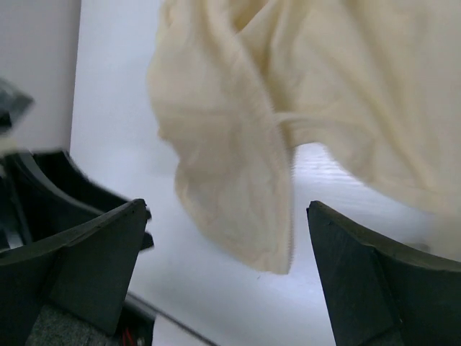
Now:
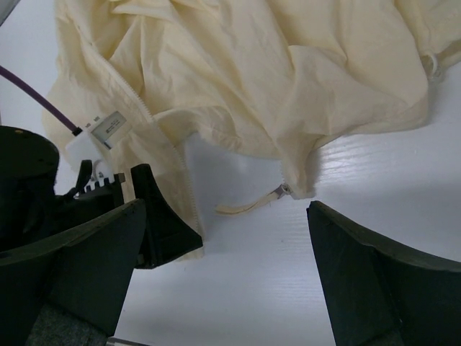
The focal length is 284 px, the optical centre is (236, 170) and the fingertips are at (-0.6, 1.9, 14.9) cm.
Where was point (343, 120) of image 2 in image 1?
out of view
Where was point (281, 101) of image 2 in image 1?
out of view
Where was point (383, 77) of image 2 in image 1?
out of view
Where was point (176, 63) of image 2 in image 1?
[316, 58]
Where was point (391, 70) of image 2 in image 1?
out of view
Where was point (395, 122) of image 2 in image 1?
out of view
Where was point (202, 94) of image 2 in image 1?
[341, 105]
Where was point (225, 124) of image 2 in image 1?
[364, 150]
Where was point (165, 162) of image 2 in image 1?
[271, 163]
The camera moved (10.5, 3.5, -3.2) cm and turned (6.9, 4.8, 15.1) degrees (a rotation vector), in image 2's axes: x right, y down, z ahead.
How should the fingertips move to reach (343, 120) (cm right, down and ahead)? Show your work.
Same point in image 1: out of view, so can't triangulate
Depth ~ 22.0 cm
Right of the camera = (x - centre x) * depth / focal length = (343 - 236) * 22.0 / 284 = 8.3 cm
Down from the camera = (y - centre y) * depth / focal length = (120 - 170) * 22.0 / 284 = -3.9 cm
Offset = (right, down, depth) - fingertips = (8.3, -3.9, 22.0) - (-0.6, 1.9, 14.9) = (8.9, -5.8, 7.1) cm
Between the fingers? no
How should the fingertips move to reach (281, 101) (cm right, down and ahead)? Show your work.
Same point in image 1: out of view, so can't triangulate
Depth ~ 23.6 cm
Right of the camera = (x - centre x) * depth / focal length = (281 - 236) * 23.6 / 284 = 3.7 cm
Down from the camera = (y - centre y) * depth / focal length = (101 - 170) * 23.6 / 284 = -5.7 cm
Offset = (right, down, depth) - fingertips = (3.7, -5.7, 23.6) - (-0.6, 1.9, 14.9) = (4.3, -7.6, 8.7) cm
Between the fingers? no
